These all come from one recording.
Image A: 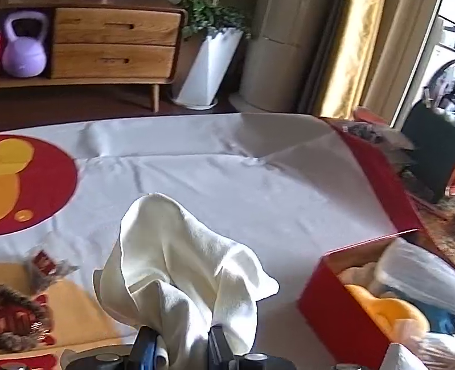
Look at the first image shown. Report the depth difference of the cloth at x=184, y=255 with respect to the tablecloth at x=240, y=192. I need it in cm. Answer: -38.8 cm
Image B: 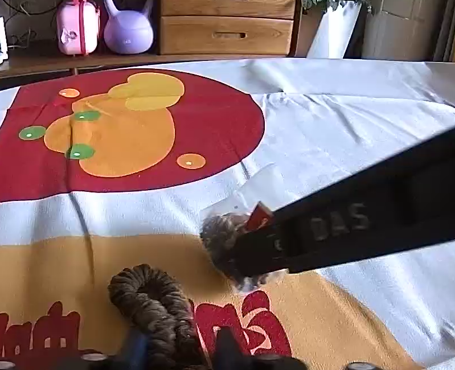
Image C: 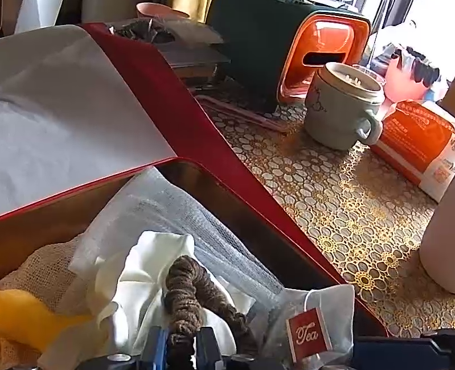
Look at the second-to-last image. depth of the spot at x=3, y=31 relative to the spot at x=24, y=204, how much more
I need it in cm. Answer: 109.6 cm
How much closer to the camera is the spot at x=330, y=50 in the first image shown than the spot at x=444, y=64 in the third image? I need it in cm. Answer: 67.9 cm
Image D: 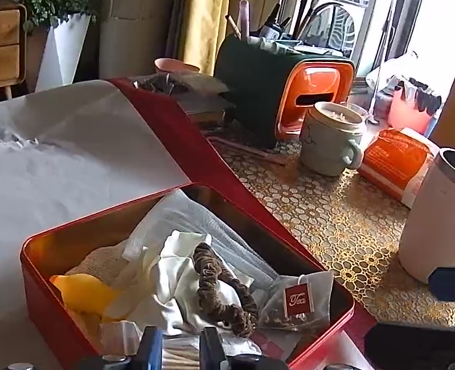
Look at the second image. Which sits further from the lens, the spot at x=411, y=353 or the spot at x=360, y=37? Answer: the spot at x=360, y=37
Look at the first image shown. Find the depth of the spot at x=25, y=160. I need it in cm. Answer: 48.0 cm
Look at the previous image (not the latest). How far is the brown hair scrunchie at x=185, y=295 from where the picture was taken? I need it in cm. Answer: 16.0 cm
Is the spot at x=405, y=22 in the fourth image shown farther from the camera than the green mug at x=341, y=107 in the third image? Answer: yep
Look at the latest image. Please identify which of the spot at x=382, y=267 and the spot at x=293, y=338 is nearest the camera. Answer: the spot at x=293, y=338
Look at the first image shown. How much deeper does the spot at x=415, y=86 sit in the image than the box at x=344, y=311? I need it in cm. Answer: 142.3 cm
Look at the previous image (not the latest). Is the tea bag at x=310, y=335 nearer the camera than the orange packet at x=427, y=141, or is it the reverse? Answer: the tea bag
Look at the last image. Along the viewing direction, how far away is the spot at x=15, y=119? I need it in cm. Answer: 52.2 cm
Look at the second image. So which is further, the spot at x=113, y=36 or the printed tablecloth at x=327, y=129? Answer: the spot at x=113, y=36
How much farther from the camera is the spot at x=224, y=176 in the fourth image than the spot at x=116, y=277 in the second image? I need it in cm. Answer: 29.2 cm
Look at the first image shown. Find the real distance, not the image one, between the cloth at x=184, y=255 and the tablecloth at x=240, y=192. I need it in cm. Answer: 38.9 cm
